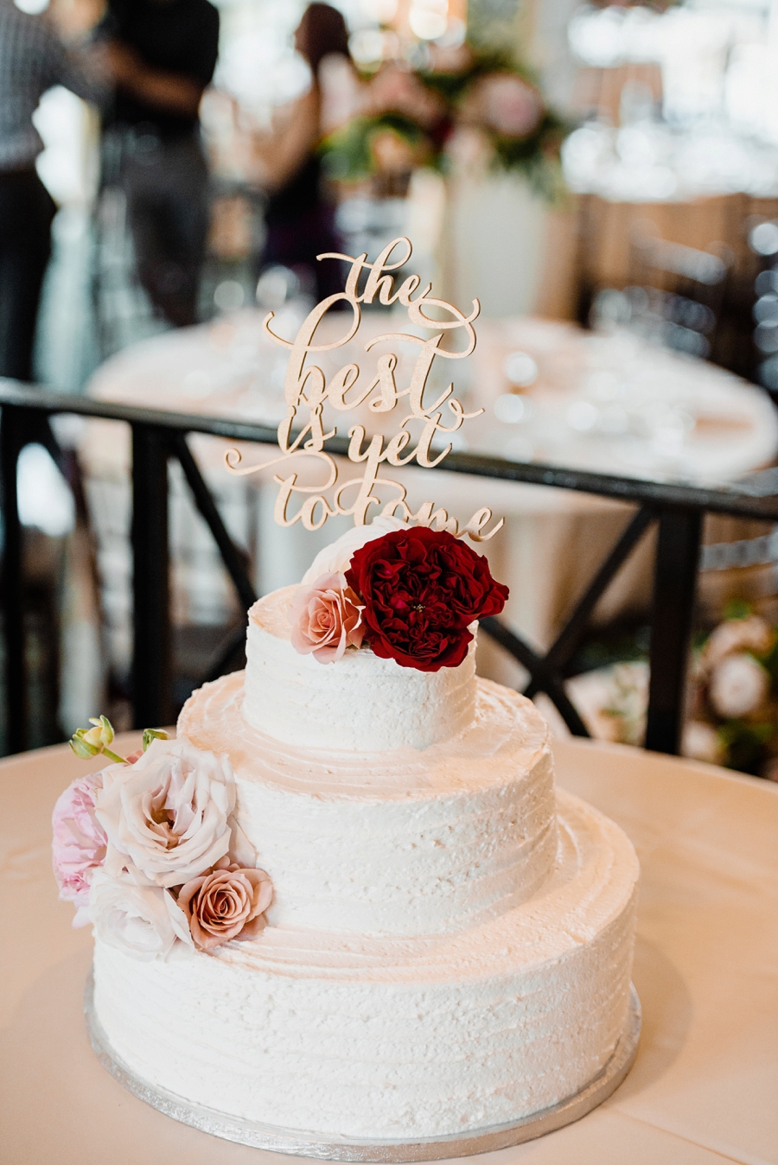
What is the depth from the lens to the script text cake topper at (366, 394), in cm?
126.8
